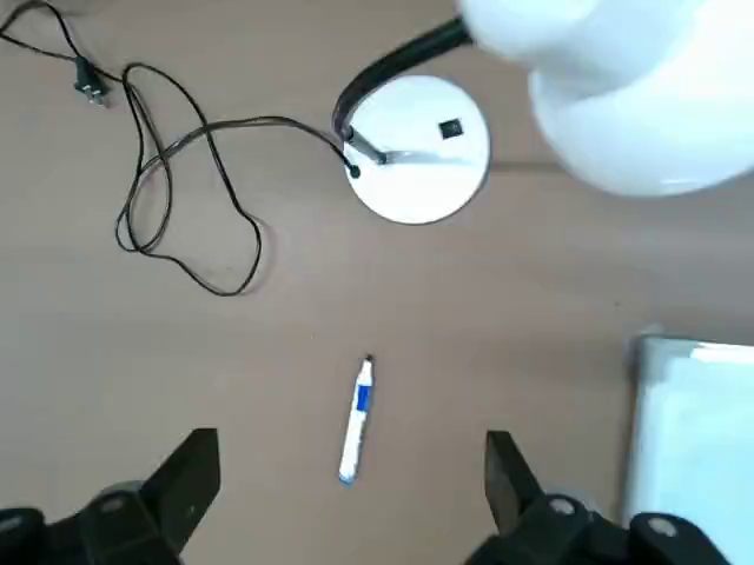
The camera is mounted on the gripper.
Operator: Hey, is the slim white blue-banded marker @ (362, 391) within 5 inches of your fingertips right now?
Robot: no
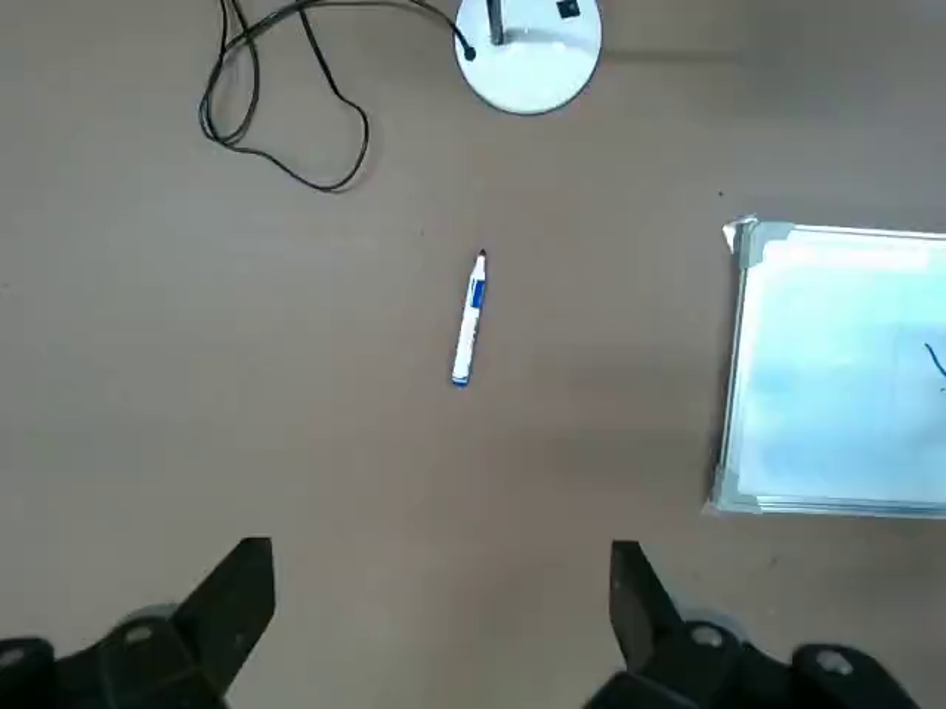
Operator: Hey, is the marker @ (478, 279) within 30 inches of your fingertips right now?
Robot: yes
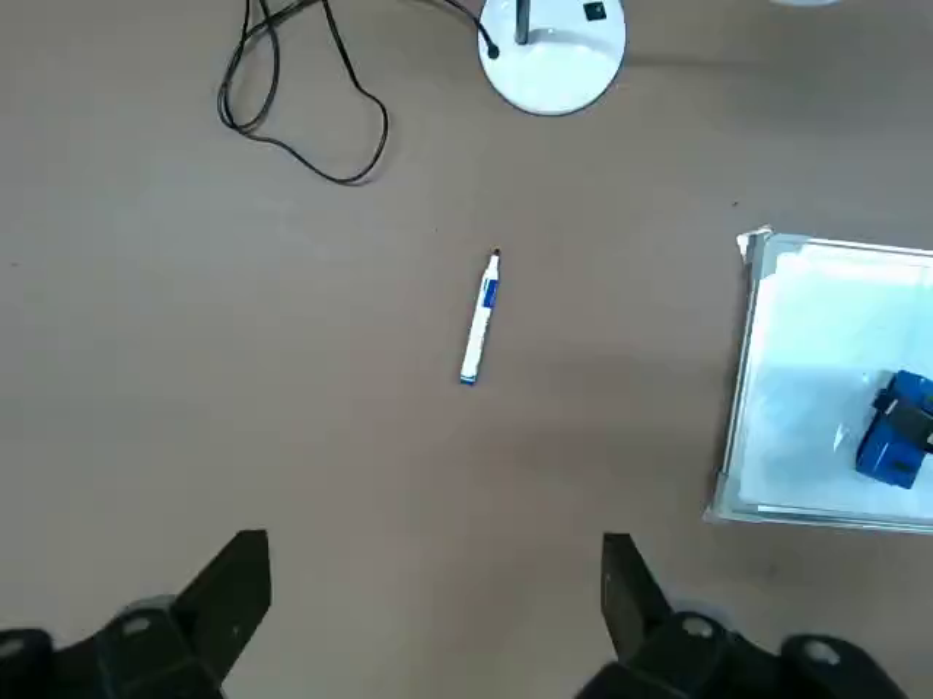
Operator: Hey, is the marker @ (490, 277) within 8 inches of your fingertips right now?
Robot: no
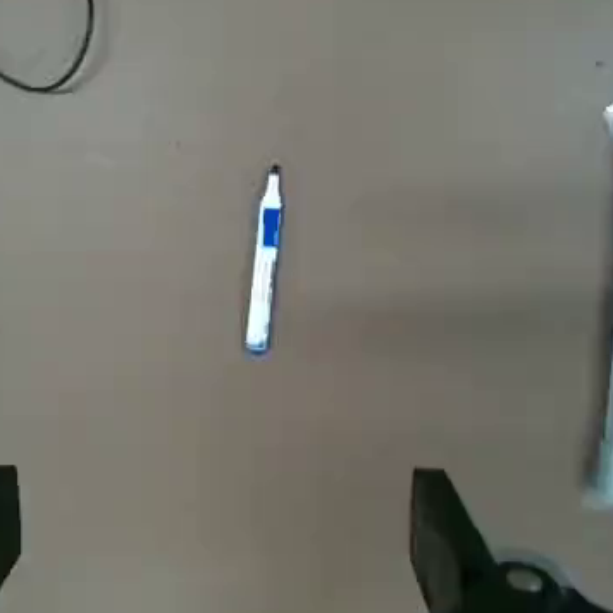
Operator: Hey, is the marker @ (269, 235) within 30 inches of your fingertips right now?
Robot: yes
